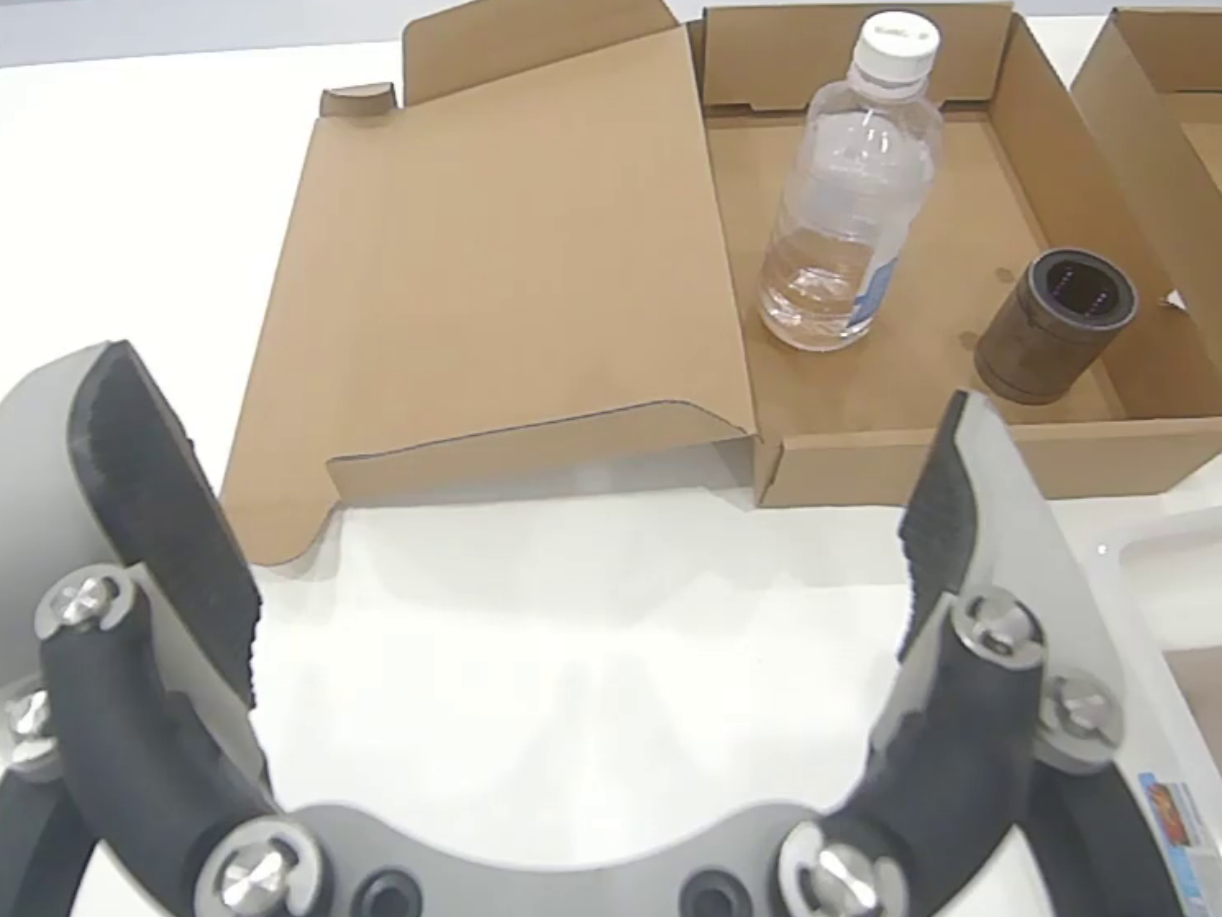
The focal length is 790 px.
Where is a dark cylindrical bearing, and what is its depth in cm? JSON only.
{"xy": [1071, 299], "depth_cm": 38.4}
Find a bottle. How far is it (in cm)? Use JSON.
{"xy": [868, 155], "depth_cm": 32.5}
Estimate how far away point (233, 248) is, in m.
0.507
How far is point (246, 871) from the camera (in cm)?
5.9
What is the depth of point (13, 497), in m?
0.094
